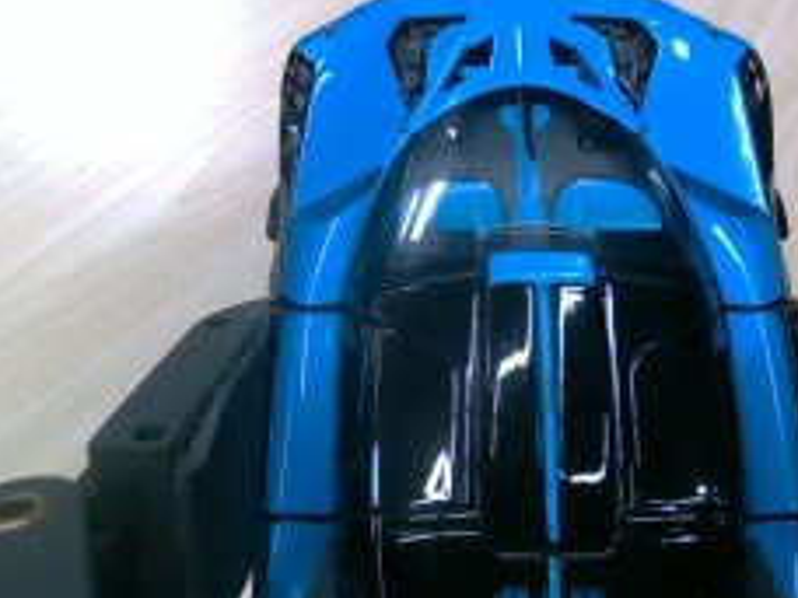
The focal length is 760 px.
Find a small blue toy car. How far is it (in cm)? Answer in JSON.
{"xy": [537, 557], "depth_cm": 7.5}
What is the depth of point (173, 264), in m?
0.204
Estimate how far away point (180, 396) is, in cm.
7.0
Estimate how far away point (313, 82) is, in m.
0.093
